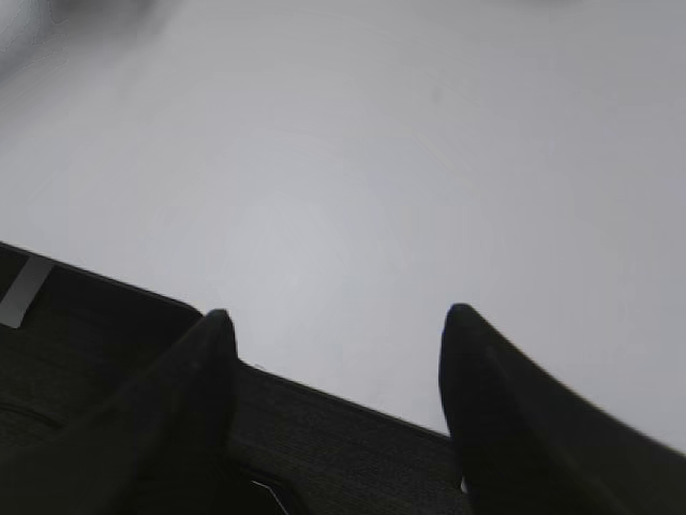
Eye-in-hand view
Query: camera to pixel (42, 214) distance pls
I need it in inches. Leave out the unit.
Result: 14.6
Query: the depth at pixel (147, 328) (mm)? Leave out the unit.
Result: 1052
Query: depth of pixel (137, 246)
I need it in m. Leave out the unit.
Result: 0.356
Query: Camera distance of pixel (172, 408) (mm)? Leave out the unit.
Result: 81
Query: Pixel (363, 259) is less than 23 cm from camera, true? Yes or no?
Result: no
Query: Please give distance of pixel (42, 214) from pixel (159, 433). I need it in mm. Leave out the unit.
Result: 353
